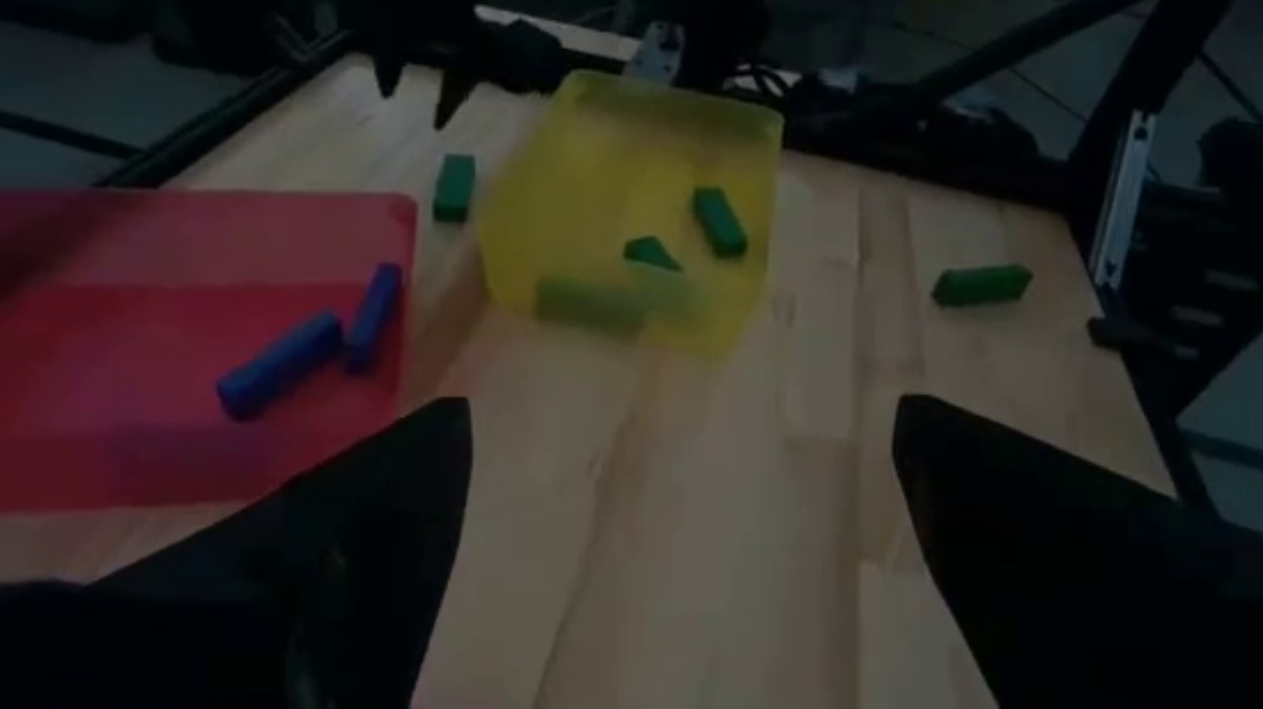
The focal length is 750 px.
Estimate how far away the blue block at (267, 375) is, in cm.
40.7
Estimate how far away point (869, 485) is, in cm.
42.5
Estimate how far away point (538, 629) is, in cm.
33.9
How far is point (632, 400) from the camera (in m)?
0.452
